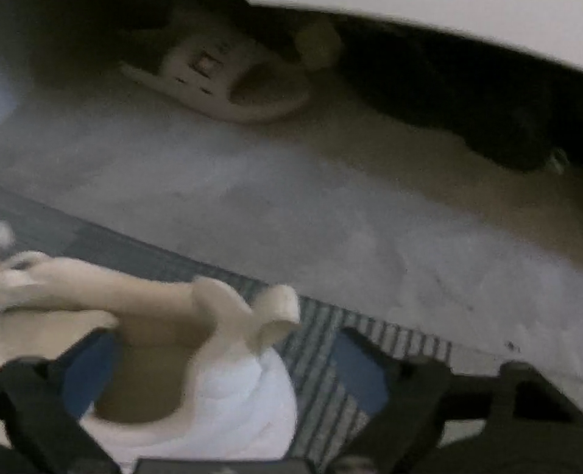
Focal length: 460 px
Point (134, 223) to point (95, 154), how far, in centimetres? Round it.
11
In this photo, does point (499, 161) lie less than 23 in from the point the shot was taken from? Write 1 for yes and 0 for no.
1
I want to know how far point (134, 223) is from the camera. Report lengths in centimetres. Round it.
36
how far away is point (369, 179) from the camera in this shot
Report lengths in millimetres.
399
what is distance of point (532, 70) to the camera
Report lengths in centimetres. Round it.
41
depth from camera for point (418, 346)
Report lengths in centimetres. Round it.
29
